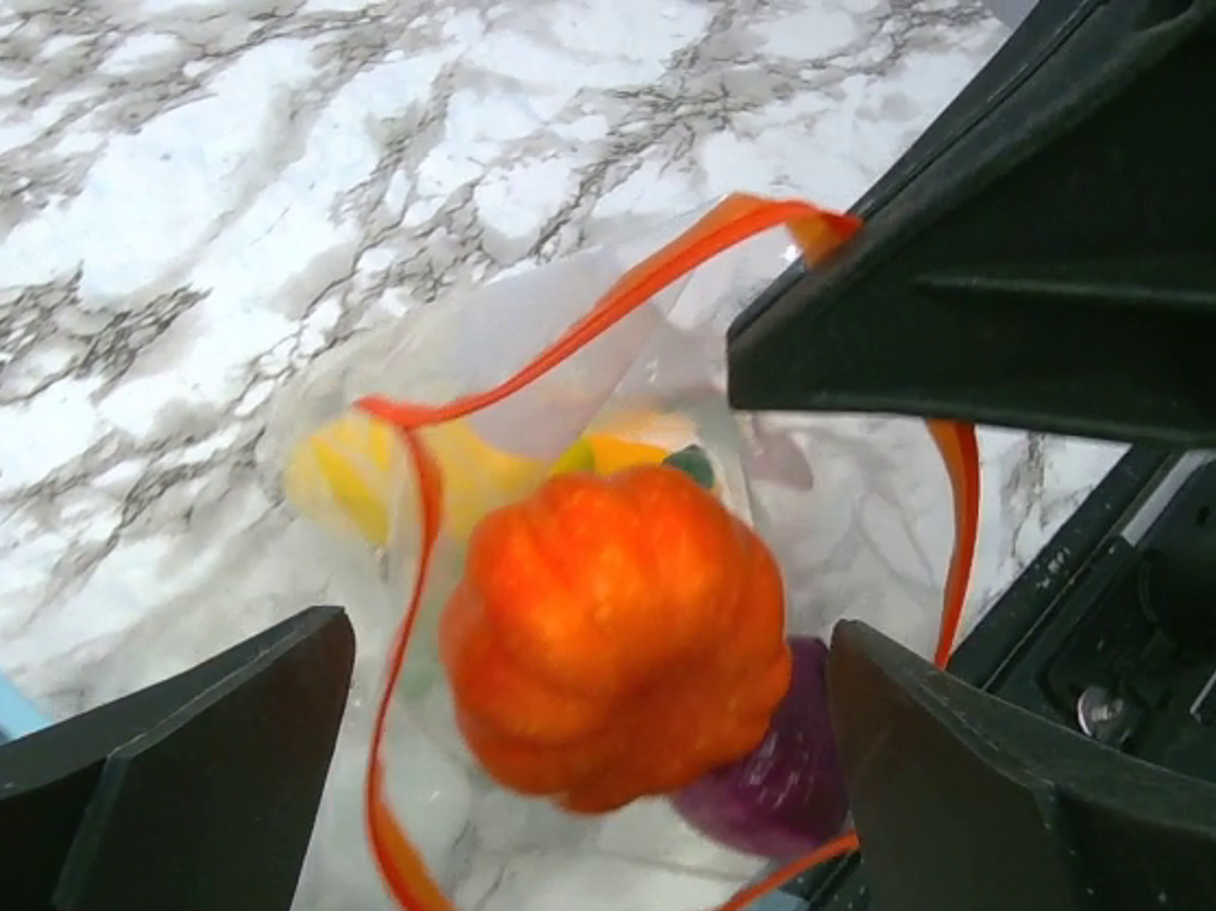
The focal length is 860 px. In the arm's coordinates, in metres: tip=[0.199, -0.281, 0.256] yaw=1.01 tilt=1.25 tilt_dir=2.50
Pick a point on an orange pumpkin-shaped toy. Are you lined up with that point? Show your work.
Orange pumpkin-shaped toy: at (615, 652)
Spot straight below the gripper: (567, 659)
Error right in the picture: about 0.009 m
Error up in the picture: about 0.002 m
Picture right, in the arm's axes = (cos(yaw), sin(yaw)) = (cos(1.01), sin(1.01)) = (0.532, 0.847)
Picture up, in the arm's axes = (-sin(yaw), cos(yaw)) = (-0.847, 0.532)
Move = error right * picture right + error up * picture up = 0.009 * (0.532, 0.847) + 0.002 * (-0.847, 0.532) = (0.003, 0.009) m
Target = tip + move = (0.199, -0.281) + (0.003, 0.009) = (0.202, -0.272) m
Distance to move = sqrt(0.003^2 + 0.009^2) = 0.009 m
Lined up (within 0.02 m)? 0.009 < 0.02, so yes
